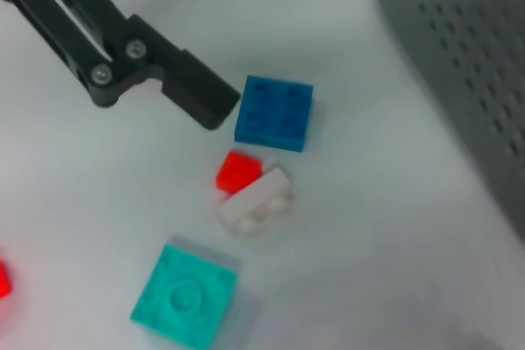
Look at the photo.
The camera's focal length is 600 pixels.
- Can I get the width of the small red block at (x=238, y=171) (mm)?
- Just about 15 millimeters.
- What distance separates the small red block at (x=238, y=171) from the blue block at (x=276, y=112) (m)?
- Somewhere around 0.034 meters.
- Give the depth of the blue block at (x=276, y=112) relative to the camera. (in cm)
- Estimated at 26.9 centimeters.
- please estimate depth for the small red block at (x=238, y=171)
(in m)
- 0.254 meters or so.
